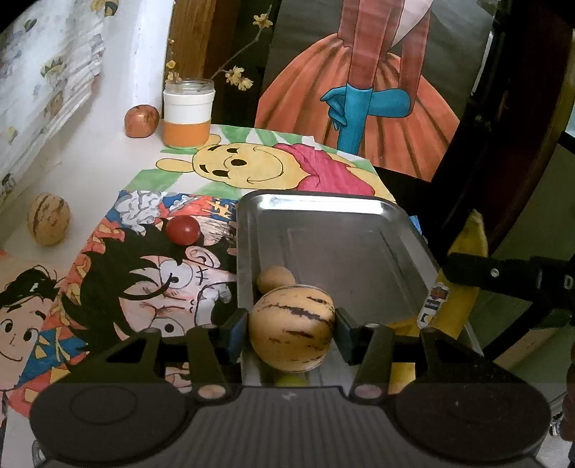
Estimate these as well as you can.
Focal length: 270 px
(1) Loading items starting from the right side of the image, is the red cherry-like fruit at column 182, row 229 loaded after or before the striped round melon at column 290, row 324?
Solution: after
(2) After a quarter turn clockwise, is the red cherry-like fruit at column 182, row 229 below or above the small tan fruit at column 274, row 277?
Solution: above
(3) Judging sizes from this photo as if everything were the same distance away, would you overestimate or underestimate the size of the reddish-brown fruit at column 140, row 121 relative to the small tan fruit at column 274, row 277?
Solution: underestimate
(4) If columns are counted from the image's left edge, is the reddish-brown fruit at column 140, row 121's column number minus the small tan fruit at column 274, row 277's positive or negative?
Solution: negative
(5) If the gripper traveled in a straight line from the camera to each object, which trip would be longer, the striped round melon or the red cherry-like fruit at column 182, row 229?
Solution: the red cherry-like fruit
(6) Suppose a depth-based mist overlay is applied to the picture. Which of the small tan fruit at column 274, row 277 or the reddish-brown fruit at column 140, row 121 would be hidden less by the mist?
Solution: the small tan fruit
